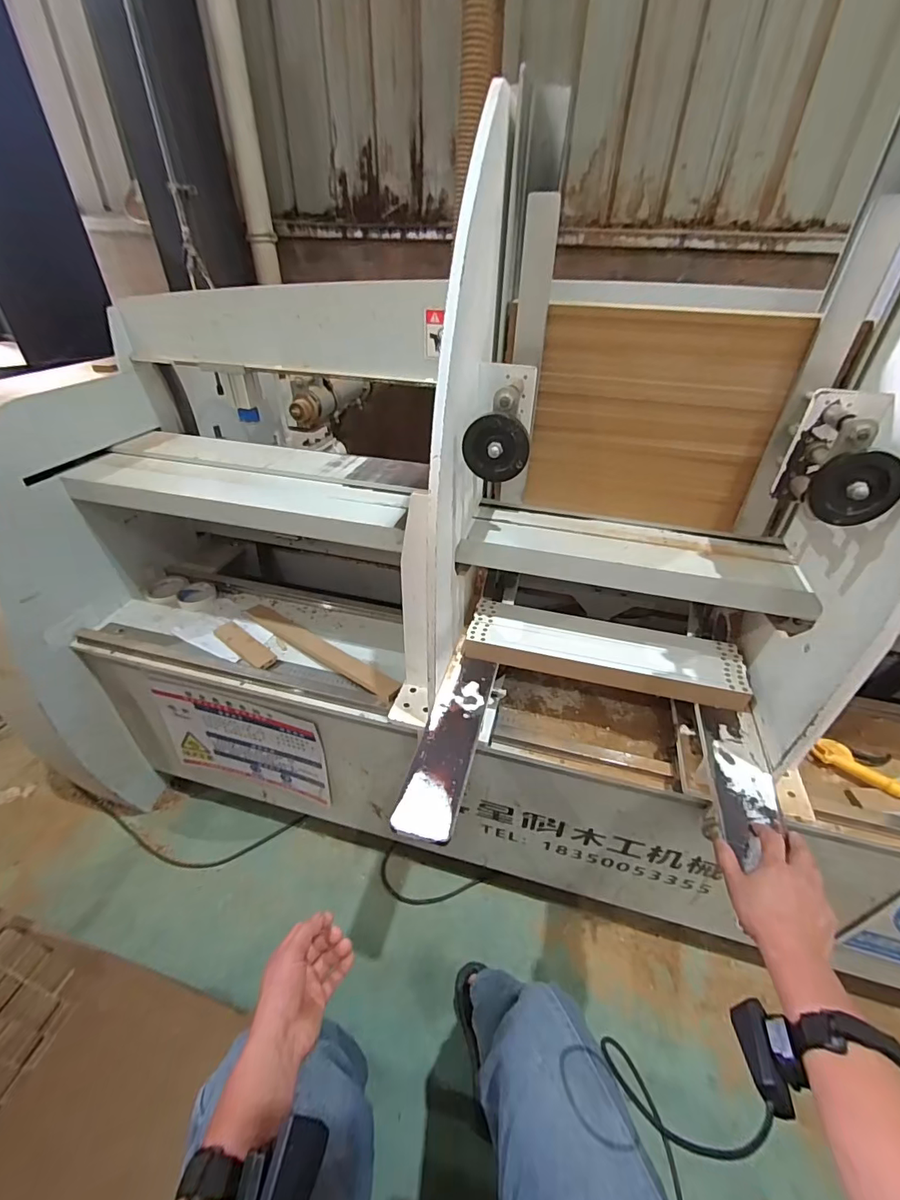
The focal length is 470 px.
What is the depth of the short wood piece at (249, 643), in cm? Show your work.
Endpoints: (219, 626), (272, 667)
True span ~ 13.5 cm
Span in pixels = sqrt((272 - 219)**2 + (667 - 626)**2) = 67 px
Distance = focal length * true span / span in pixels = 470 * 13.5 / 67 = 94.7 cm
